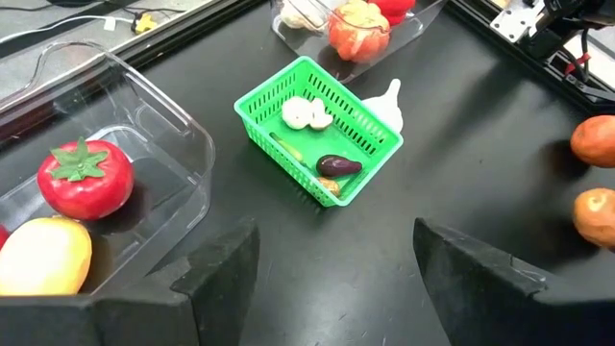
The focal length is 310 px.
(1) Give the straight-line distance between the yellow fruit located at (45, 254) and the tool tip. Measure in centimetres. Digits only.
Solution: 24.8
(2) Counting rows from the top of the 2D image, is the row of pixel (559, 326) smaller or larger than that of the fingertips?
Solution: larger
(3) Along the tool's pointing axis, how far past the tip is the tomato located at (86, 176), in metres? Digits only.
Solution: 0.138
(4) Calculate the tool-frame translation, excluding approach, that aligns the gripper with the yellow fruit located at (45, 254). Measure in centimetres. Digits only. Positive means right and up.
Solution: -21.1, -8.0
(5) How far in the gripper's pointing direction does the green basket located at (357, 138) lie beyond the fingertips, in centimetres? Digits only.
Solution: 27.6
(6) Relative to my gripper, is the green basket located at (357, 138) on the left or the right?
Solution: right
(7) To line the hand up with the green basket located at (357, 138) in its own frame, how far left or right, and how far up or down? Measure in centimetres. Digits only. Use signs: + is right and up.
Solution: 4.7, -3.1
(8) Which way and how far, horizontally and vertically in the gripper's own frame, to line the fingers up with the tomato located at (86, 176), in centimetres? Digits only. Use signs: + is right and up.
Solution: -19.2, -3.0
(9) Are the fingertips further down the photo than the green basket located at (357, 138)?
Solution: yes
